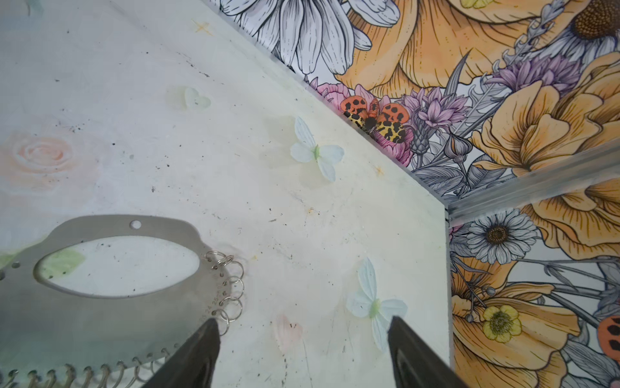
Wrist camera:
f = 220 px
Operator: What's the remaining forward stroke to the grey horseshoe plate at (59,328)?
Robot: 42 mm.
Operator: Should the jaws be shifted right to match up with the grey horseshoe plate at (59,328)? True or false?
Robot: False.
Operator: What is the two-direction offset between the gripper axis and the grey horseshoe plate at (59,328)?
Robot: Left by 184 mm / down by 62 mm.
